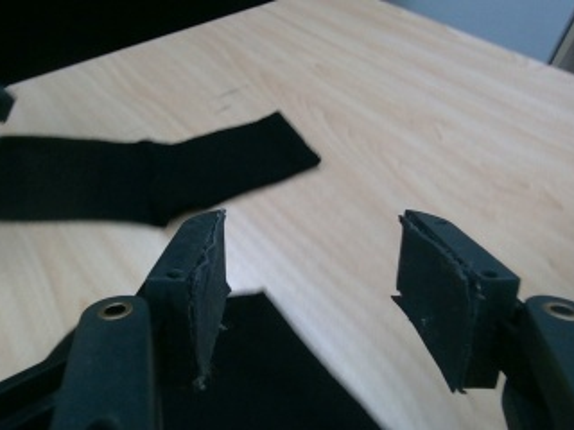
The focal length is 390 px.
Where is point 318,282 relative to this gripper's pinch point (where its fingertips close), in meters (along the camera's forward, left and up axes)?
(0.116, -0.011, -0.033)

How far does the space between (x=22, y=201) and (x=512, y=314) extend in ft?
1.00

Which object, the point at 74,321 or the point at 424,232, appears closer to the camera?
the point at 424,232

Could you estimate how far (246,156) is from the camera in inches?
11.86

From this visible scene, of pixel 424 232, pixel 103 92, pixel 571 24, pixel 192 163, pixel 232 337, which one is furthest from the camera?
pixel 571 24

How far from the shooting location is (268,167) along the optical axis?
293 millimetres

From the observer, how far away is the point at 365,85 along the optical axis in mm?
373

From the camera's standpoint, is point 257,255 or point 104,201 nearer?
point 257,255

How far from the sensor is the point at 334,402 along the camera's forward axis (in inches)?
7.16

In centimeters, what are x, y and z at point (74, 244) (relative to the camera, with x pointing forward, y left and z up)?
(24.6, 13.6, -1.9)

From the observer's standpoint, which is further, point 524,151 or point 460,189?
point 524,151

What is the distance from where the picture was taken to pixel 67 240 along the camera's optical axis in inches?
9.78

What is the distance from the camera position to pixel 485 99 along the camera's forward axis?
0.36 metres

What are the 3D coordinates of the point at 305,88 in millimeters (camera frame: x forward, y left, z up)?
(368, -18, 120)

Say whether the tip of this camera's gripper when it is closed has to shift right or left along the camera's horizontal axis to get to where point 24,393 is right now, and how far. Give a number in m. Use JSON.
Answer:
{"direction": "left", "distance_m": 0.047}

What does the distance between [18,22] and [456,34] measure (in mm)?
584

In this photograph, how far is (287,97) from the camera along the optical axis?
1.174 feet

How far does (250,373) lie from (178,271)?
13.6cm

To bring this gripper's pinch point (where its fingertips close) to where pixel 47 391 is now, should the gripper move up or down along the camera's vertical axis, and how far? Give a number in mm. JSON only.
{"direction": "down", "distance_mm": 21}

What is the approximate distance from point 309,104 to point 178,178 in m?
0.14

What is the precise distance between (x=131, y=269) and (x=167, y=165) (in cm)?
9.2

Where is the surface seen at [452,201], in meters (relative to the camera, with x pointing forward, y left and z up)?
(0.272, -0.115, 0.009)

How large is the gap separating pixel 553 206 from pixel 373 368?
0.18 meters

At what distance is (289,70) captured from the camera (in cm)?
39.0

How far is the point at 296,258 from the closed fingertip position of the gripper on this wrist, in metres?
0.13

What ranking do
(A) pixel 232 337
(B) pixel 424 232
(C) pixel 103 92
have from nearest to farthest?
(B) pixel 424 232 → (A) pixel 232 337 → (C) pixel 103 92

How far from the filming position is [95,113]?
0.34 meters
